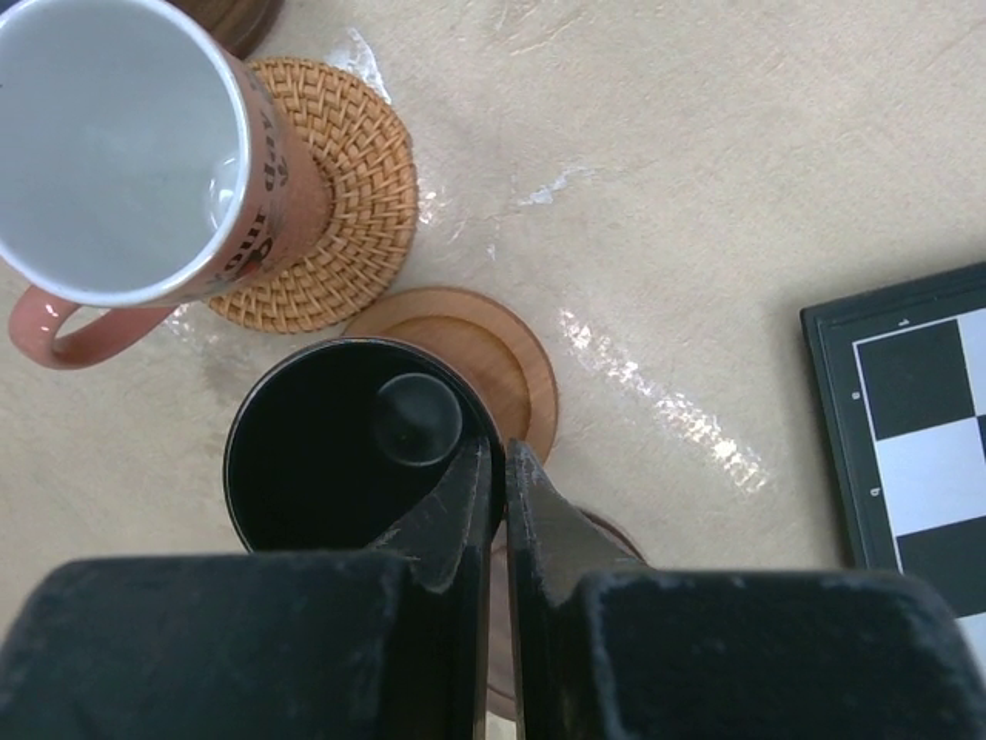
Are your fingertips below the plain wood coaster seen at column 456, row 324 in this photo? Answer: Yes.
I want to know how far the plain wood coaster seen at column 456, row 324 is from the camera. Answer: 22.2 centimetres.
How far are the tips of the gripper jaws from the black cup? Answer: 7.0 centimetres.
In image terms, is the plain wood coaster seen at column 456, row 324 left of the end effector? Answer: Yes.
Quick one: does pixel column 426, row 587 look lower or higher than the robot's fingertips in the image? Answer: Lower.
